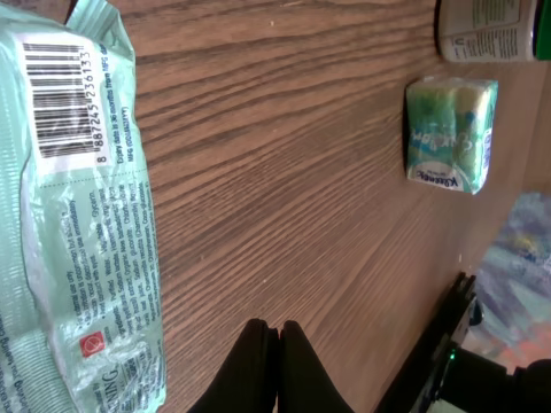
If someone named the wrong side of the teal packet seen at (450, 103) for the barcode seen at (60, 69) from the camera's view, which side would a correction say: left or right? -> left
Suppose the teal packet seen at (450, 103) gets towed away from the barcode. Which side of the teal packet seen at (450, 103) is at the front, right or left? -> right
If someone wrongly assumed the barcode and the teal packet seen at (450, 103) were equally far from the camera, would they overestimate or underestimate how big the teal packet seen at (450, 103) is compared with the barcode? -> underestimate
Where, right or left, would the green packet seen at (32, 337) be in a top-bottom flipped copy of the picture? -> left
